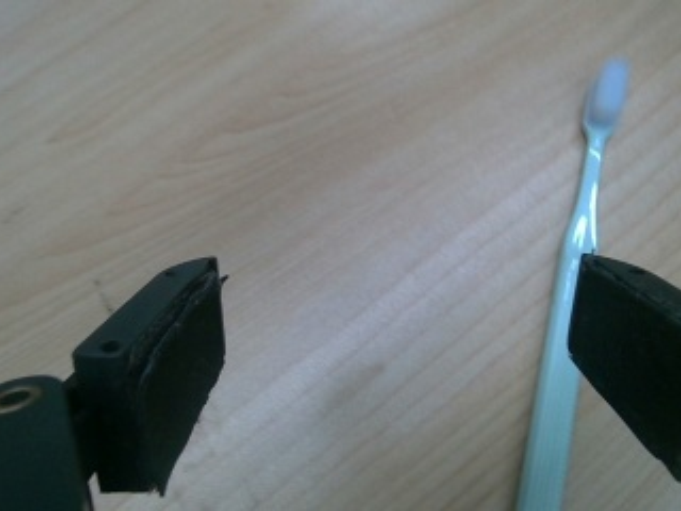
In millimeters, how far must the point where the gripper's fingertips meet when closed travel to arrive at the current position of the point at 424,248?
70

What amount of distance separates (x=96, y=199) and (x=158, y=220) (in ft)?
0.111

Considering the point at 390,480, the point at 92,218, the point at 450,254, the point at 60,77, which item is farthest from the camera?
the point at 60,77

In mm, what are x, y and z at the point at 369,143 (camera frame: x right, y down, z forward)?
(12, -48, 199)

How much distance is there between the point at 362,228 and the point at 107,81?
154 millimetres

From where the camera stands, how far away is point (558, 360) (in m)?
0.155

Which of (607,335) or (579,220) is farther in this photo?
(579,220)

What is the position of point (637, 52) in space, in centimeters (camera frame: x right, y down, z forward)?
(12.8, -8.7, 19.4)

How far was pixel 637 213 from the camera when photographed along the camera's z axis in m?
0.172

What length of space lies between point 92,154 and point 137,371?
0.186 metres

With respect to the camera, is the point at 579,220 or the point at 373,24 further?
the point at 373,24

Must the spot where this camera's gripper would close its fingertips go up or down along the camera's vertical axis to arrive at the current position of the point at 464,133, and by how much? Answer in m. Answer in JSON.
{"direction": "up", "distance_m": 0.059}

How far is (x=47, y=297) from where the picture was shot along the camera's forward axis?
0.645ft

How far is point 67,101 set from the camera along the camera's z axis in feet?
0.759

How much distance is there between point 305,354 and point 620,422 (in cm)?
11.0

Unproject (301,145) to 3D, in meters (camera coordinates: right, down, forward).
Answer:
(-0.017, -0.048, 0.203)

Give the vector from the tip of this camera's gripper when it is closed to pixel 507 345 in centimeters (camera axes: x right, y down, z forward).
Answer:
(4.8, 2.5, 5.0)

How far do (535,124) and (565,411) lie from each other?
0.114 meters

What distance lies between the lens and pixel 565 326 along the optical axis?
15.9 cm

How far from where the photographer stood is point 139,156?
21.4 cm

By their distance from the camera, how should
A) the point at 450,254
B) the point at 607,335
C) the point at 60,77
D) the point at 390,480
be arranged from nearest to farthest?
1. the point at 607,335
2. the point at 390,480
3. the point at 450,254
4. the point at 60,77

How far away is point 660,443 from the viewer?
0.073 meters

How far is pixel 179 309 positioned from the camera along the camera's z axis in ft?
0.264

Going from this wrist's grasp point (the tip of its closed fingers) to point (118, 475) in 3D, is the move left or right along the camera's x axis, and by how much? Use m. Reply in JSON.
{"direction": "left", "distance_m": 0.045}

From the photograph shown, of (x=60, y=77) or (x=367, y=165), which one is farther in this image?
(x=60, y=77)

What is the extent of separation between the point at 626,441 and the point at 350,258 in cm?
11.3

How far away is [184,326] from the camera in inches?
3.14
